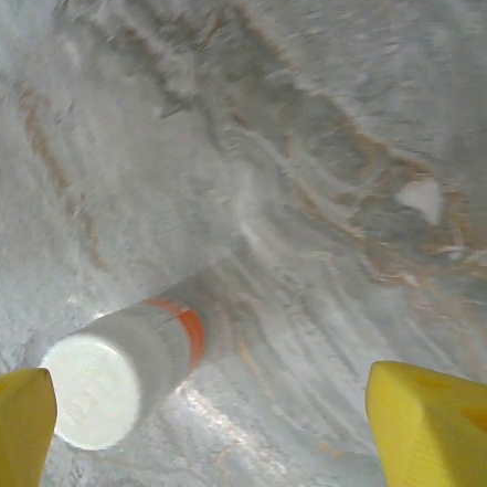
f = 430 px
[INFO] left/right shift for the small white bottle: Left: 3.2 cm
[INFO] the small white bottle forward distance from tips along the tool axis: 4.1 cm
